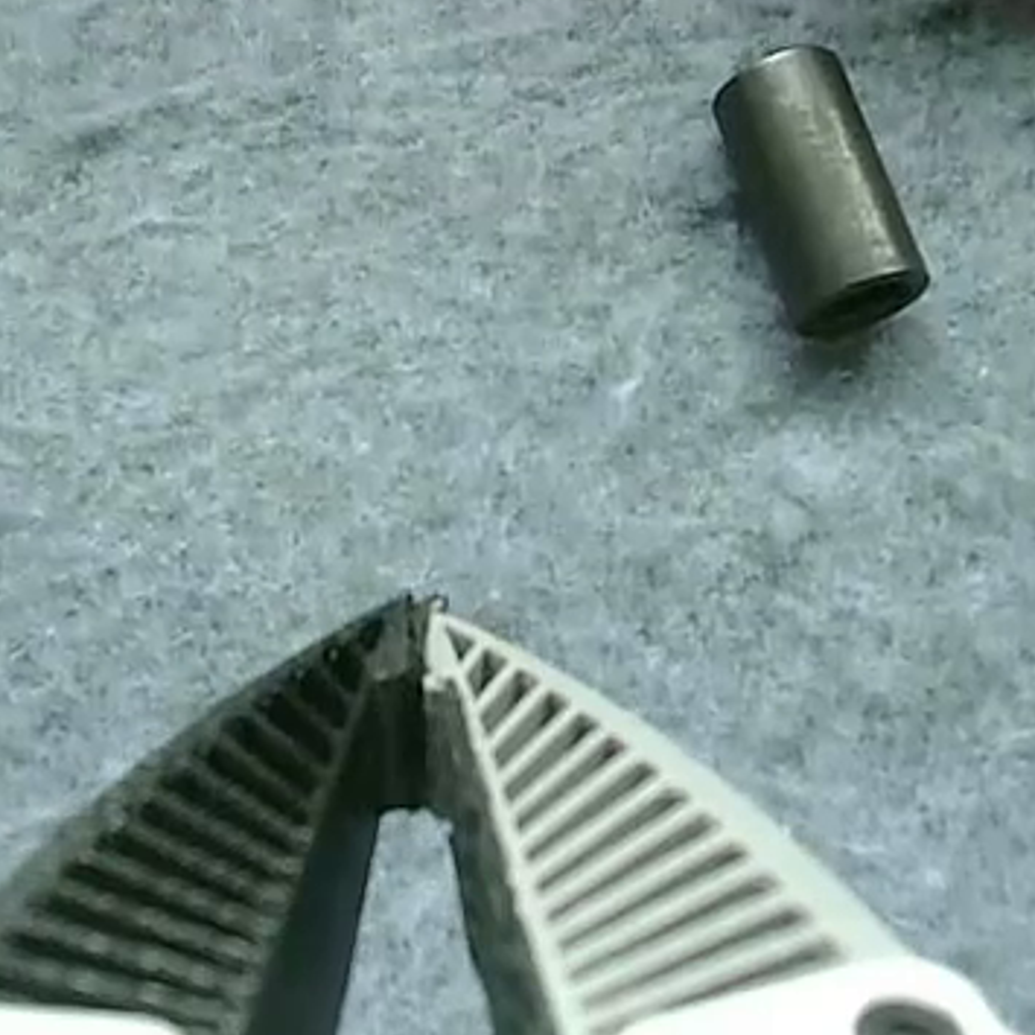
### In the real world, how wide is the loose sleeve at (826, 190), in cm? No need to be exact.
2

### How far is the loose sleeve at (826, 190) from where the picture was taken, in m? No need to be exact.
0.16

